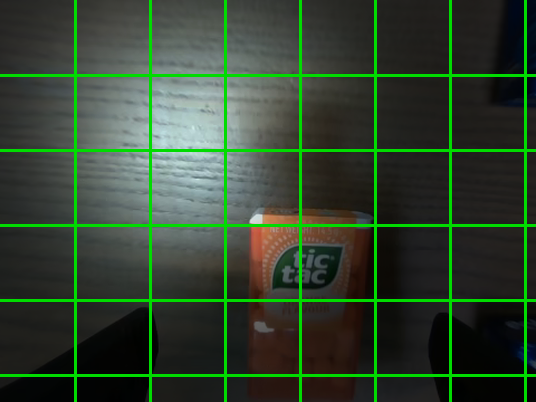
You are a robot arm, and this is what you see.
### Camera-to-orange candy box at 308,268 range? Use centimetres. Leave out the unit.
10.9

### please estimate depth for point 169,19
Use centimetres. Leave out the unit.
11.9

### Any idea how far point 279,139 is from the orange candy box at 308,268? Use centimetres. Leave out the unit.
4.4

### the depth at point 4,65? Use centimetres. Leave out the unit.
12.1

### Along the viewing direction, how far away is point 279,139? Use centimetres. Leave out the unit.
12.3

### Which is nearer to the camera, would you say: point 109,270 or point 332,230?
point 332,230

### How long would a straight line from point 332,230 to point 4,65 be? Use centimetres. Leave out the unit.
11.9

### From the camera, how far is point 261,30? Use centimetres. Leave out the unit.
11.9

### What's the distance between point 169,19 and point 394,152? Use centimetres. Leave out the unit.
8.7

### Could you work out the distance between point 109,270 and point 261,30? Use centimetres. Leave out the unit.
9.7

